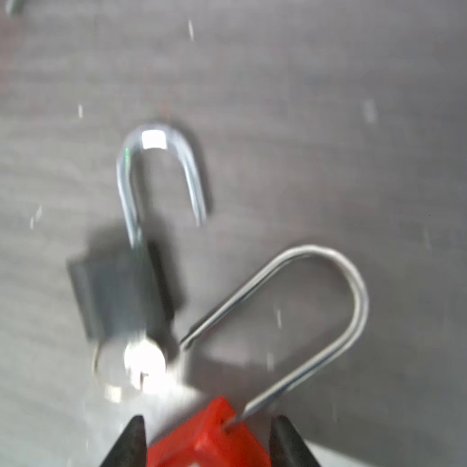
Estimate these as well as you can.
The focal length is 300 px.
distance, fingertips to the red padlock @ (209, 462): 1.0 cm.
